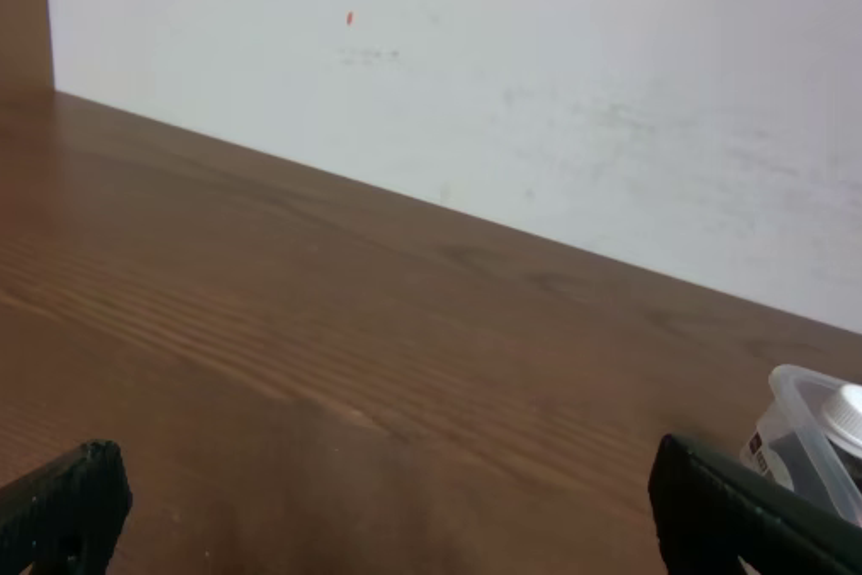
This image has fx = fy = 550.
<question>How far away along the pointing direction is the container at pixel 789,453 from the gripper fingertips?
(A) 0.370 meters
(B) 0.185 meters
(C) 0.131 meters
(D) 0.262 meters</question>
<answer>C</answer>
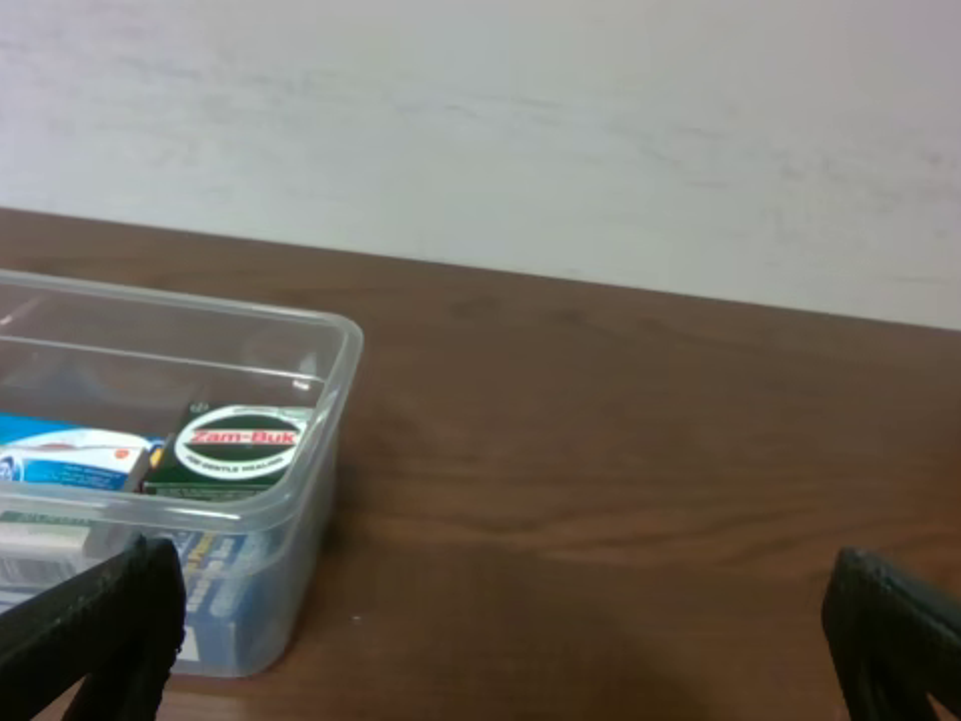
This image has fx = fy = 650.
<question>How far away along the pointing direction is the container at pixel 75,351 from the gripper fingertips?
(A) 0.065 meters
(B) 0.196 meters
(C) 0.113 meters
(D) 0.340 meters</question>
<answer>B</answer>
